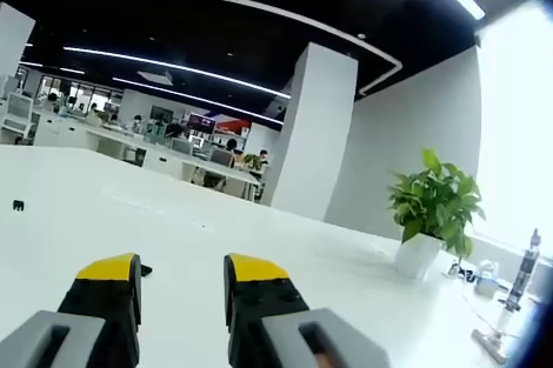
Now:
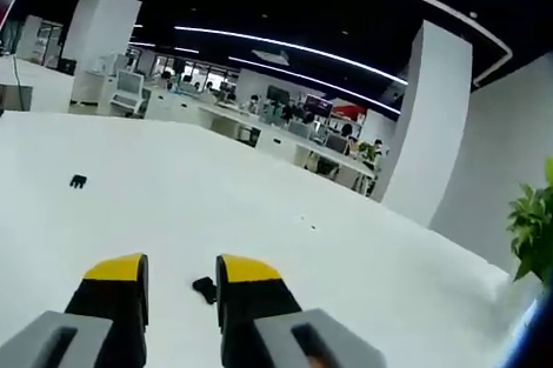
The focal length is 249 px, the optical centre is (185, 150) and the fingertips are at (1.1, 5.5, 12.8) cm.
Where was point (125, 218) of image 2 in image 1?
[66, 233]
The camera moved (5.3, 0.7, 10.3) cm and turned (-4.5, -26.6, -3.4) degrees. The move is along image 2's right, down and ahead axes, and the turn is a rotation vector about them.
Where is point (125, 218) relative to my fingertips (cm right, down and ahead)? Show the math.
Same point in image 1: (66, 233)
Lens distortion: too large to triangulate
Estimated depth ~ 28.1 cm
Right of the camera ~ -7.1 cm
Down from the camera ~ 8.0 cm
From the fingertips = (right, down, depth) - fingertips = (-7.1, 8.0, 28.1) - (1.1, 5.5, 12.8) = (-8.2, 2.5, 15.3) cm
If I closed now, would that point be between the fingertips? no
